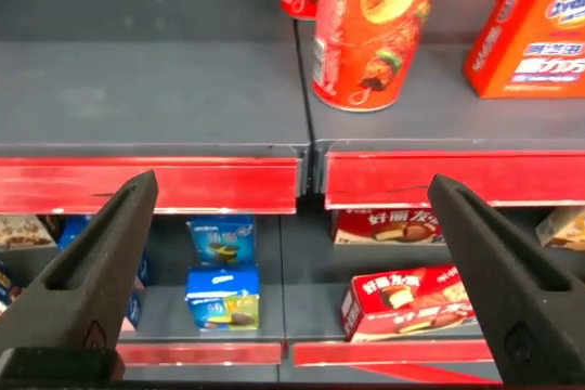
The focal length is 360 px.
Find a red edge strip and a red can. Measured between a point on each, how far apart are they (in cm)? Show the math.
Red edge strip: pixel (218, 353), depth: about 55.9 cm
Red can: pixel (366, 28), depth: about 21.1 cm
Gap in the image plane: about 37.9 cm
Depth gap = 55.9 - 21.1 = 34.8 cm
Straight-line distance = sqrt(gap in the image plane^2 + depth gap^2) = sqrt(37.9^2 + 34.8^2) = 51.5 cm
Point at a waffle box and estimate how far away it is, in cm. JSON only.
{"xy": [410, 301], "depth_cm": 47.7}
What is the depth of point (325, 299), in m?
0.59
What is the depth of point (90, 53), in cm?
30.8
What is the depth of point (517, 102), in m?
0.26
